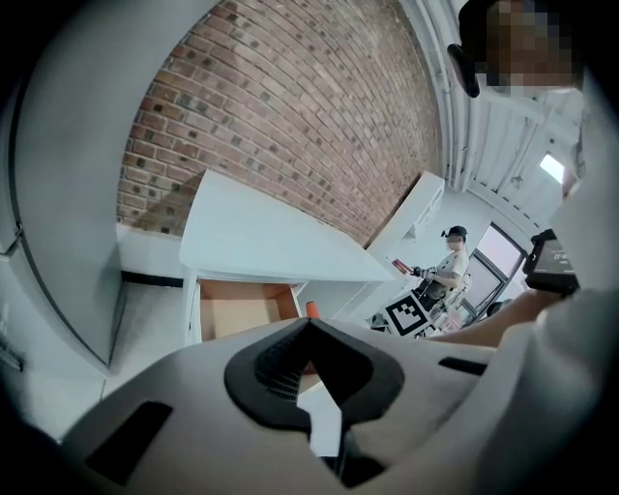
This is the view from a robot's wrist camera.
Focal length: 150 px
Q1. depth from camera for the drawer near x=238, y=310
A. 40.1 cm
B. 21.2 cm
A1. A

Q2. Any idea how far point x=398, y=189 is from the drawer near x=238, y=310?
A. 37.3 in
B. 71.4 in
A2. B

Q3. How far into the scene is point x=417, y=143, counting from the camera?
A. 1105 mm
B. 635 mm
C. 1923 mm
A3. A

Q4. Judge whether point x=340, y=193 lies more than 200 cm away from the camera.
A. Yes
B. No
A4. B

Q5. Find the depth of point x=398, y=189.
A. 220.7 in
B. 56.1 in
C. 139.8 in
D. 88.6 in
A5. B

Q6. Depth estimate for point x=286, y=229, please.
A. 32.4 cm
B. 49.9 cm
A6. B

